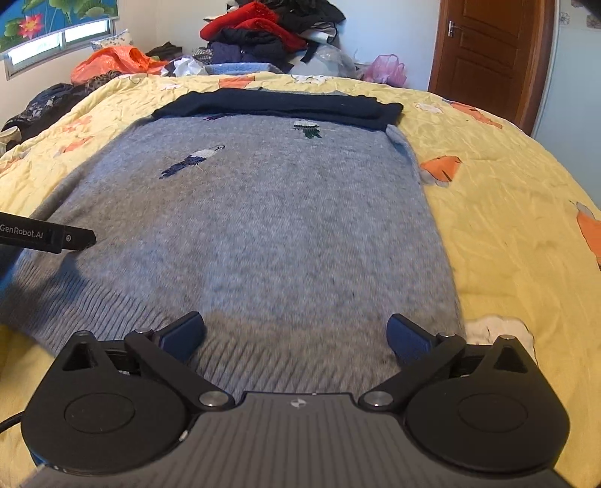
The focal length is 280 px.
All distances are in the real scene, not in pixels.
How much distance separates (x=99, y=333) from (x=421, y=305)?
0.623 ft

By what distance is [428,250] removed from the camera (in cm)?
18.0

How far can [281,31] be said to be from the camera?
1.35 m

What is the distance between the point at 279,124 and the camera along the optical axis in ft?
1.14

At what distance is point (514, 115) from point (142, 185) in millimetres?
2685

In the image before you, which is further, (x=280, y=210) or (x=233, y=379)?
(x=280, y=210)

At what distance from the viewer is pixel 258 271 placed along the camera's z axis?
16.6 cm

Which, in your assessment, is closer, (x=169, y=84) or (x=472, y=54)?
(x=169, y=84)

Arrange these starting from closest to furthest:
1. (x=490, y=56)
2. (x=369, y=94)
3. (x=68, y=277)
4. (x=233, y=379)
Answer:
(x=233, y=379), (x=68, y=277), (x=369, y=94), (x=490, y=56)

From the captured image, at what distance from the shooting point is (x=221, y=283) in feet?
0.52

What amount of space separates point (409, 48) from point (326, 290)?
2.38 m

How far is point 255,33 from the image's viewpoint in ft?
4.22

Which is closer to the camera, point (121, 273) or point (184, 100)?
point (121, 273)

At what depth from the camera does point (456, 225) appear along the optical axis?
21.0cm

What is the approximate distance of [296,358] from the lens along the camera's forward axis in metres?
0.13

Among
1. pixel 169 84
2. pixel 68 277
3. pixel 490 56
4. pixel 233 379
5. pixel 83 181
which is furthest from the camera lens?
pixel 490 56

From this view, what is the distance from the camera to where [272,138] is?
31.0 cm

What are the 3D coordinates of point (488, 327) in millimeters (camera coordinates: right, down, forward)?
(118, 47, 139)

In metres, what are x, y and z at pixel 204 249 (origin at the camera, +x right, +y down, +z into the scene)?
(-0.061, -0.002, 0.178)

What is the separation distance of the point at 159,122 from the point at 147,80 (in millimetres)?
481

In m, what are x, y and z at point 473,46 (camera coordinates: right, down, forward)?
(1.379, -1.612, 1.408)

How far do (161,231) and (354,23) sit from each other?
2368mm

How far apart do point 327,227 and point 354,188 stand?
0.06m
